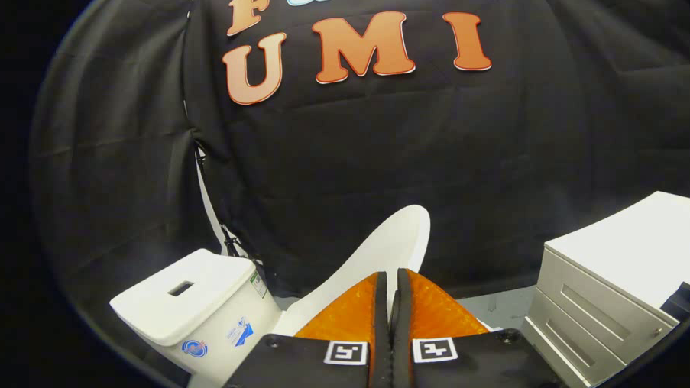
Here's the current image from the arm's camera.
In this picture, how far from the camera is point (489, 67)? 70.2 centimetres
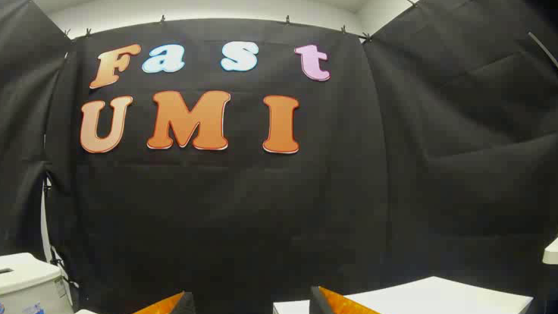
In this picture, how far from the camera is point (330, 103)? 120.1 centimetres
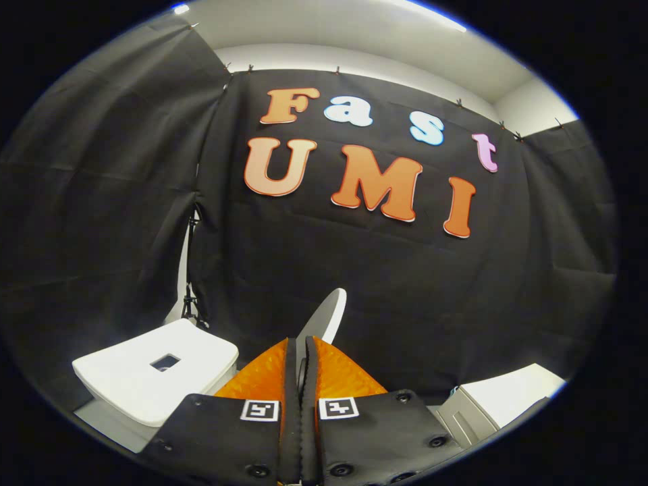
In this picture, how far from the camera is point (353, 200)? 89.6 centimetres
